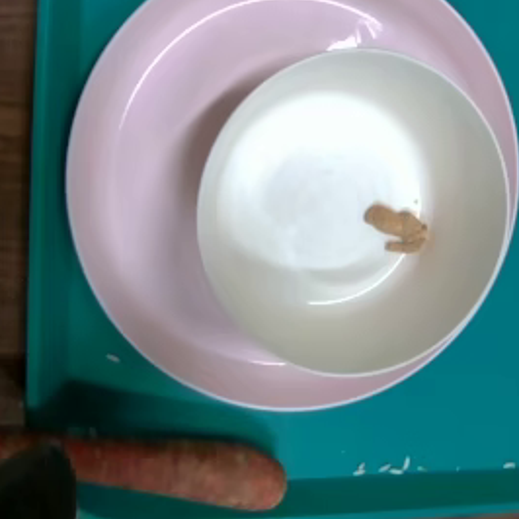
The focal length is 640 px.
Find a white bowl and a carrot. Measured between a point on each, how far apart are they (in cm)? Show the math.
White bowl: pixel (356, 133), depth ≈ 26.9 cm
Carrot: pixel (217, 473), depth ≈ 25.8 cm
Difference across the image ≈ 15.1 cm
Depth difference = 26.9 − 25.8 = 1.1 cm
Distance = √(difference across the image² + depth difference²) = √(15.1² + 1.1²) = 15.1 cm
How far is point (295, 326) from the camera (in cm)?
26.2
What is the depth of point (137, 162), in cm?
24.7
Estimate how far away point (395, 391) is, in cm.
30.3
